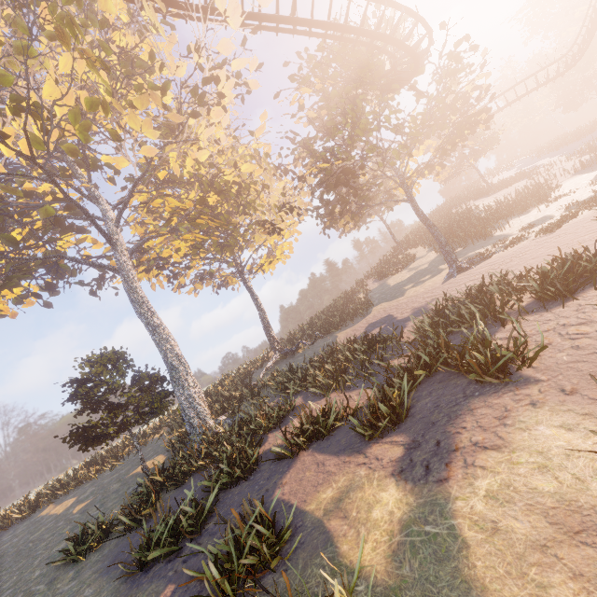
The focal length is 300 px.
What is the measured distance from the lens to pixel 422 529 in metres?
4.79

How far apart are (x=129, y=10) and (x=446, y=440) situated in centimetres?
2664

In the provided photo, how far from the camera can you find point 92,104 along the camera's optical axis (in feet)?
40.0

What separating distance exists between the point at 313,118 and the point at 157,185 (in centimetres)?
1254

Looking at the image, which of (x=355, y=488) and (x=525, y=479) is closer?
(x=525, y=479)

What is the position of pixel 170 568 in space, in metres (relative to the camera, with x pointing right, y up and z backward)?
(-3.13, -6.59, -7.28)

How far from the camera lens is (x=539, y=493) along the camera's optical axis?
14.6ft

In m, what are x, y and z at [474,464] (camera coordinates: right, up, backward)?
(3.24, -3.05, -5.50)

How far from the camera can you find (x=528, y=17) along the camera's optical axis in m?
52.0

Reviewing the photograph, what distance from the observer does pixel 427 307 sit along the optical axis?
1741cm

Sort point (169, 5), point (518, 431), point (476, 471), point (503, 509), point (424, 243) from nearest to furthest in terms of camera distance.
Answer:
point (503, 509) → point (476, 471) → point (518, 431) → point (169, 5) → point (424, 243)

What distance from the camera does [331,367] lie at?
14445 millimetres

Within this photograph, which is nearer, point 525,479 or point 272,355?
point 525,479

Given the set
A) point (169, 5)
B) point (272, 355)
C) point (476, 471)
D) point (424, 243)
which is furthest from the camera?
point (424, 243)

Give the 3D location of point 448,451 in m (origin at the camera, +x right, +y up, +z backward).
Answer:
(3.06, -3.12, -6.11)

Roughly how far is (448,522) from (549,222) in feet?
75.5

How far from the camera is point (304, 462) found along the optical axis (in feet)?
28.5

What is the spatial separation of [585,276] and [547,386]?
638 cm

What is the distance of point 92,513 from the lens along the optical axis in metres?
13.5

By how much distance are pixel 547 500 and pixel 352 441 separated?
4683mm

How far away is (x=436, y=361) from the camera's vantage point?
10.1 m

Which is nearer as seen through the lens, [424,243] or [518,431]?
[518,431]

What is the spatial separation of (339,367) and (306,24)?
17.9 metres
